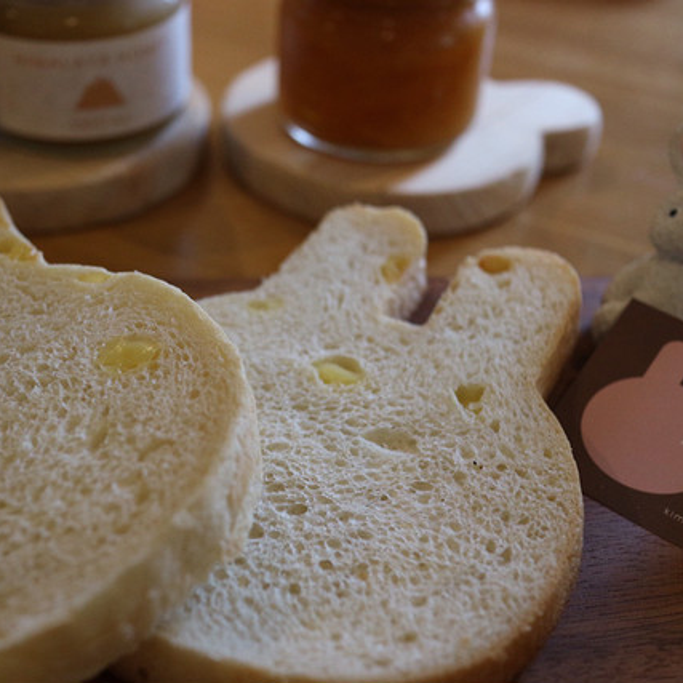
> I'd like the distance from the camera to the round wooden coaster at (431, 184). Answer in m. No need to be exact. Leave out the unit.
0.49
> How far does the round wooden coaster at (431, 184) sit from pixel (186, 319)? Answer in m. No need to be exact. Leave out the unit.
0.16
> If I drew a straight line from pixel (512, 170) to pixel (365, 106), how long would it be? Answer in m. No need to be exact. Leave out the unit.
0.06
> What depth does the camera see pixel (186, 319) at? Answer in m. No need to be exact. Leave out the unit.
0.36
